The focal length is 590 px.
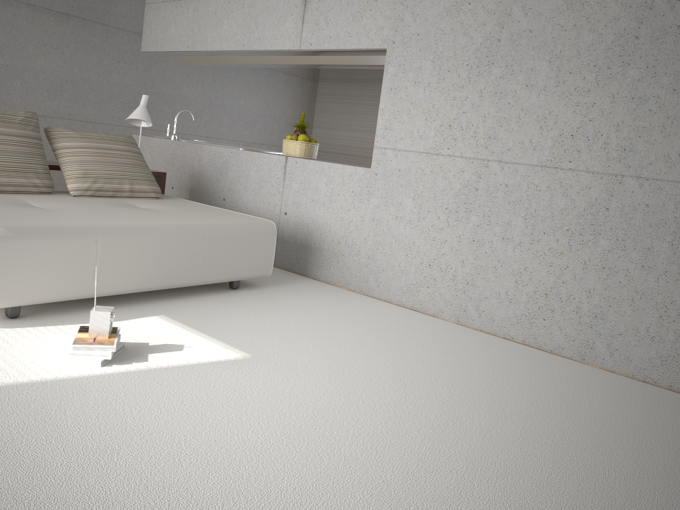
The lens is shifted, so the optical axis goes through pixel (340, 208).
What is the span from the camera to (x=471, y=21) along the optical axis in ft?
13.7

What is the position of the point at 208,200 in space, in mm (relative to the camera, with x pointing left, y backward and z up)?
(1334, -5969, 80)

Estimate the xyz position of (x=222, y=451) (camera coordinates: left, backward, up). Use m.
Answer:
(0.42, -2.08, -0.87)

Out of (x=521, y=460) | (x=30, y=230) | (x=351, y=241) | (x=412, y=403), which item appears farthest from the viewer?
(x=351, y=241)

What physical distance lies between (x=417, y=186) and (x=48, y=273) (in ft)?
8.39

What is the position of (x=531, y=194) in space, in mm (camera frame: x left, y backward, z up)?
(-1271, -3895, 92)

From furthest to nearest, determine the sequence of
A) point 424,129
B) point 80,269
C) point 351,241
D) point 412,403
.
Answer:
1. point 351,241
2. point 424,129
3. point 80,269
4. point 412,403

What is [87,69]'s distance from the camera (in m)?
7.21

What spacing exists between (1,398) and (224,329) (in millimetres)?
1330

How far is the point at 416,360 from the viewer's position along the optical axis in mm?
3309

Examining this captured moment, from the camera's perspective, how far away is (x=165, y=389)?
253 centimetres

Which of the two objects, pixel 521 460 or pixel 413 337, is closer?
pixel 521 460

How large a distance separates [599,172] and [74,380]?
311cm

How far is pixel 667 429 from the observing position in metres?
2.80

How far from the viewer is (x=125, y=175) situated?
15.6 feet

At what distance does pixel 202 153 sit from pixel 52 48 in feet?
8.12

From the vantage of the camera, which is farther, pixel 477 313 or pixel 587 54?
pixel 477 313

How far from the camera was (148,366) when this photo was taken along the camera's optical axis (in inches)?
108

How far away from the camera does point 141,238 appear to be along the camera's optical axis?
11.7 ft

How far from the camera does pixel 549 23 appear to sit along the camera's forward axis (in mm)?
3827

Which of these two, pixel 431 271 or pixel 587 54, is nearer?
pixel 587 54

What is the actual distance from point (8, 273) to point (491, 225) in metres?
2.95

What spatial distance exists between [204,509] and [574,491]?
4.31 feet
